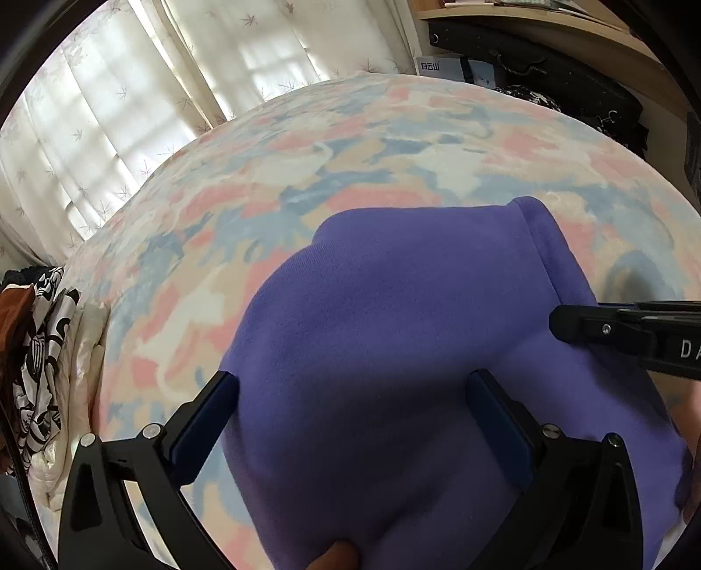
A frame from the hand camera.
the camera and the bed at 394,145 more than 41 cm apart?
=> No.
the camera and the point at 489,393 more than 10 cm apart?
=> No.
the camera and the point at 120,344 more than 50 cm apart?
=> No.
